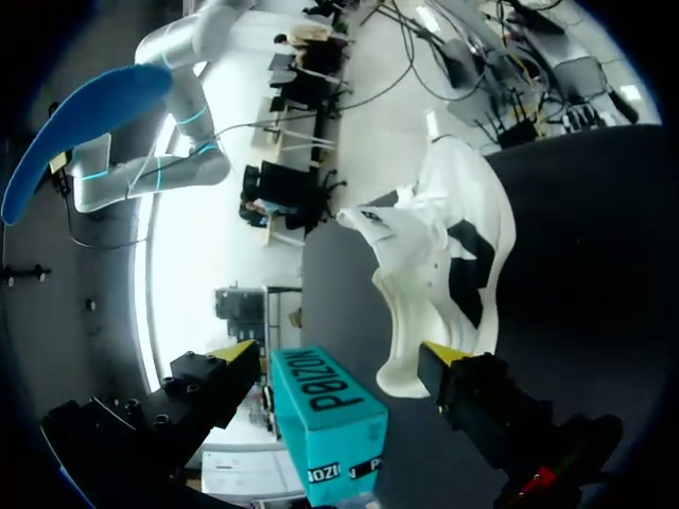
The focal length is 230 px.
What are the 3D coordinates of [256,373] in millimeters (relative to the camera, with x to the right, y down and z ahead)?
(-42, 57, 96)

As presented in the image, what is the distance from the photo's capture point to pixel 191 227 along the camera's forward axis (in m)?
2.601

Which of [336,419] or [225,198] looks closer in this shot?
[336,419]

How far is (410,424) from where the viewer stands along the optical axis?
0.934 feet

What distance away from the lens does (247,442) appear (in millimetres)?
2275

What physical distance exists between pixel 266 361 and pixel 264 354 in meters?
0.092

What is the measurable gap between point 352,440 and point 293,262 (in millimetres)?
3001

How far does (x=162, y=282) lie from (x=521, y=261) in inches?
137.65

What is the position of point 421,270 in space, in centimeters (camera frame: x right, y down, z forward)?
(6.4, 0.8, 16.8)

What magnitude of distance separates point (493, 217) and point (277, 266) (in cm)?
311.4

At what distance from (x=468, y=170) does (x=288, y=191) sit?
223.3cm

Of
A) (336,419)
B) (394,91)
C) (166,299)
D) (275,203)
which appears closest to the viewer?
(336,419)

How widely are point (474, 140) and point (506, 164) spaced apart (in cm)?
90.3

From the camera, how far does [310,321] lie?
0.794 m

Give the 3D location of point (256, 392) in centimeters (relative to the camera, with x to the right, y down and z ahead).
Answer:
(-126.5, 200.1, 278.7)

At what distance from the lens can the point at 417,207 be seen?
0.200m

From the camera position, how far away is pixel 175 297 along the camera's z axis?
8.170ft

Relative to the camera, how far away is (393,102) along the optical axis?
1608mm

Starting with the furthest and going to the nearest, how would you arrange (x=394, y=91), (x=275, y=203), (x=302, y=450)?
(x=275, y=203)
(x=394, y=91)
(x=302, y=450)

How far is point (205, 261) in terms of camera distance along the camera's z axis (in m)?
2.688

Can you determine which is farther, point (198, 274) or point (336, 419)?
point (198, 274)

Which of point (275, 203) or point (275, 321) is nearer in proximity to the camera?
point (275, 203)

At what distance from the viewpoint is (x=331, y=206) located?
2.704m
